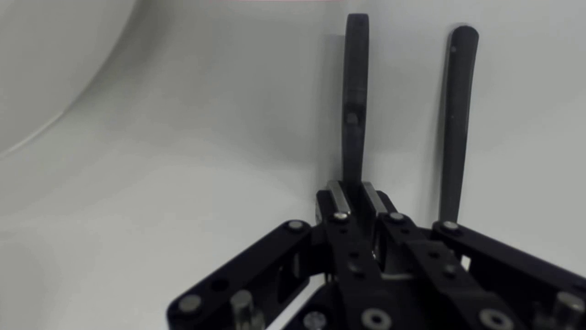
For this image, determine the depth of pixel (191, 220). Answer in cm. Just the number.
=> 16.0
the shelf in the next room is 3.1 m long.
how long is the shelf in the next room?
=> 3.1 m
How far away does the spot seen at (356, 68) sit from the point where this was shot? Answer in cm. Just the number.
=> 14.9
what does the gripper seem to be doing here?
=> it seems to be grasping a slim dark utensil-like object on a white surface.
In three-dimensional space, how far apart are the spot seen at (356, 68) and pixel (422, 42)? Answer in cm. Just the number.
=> 4.1
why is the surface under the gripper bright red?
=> it's not red, it's white or light grey
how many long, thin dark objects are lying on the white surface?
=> two
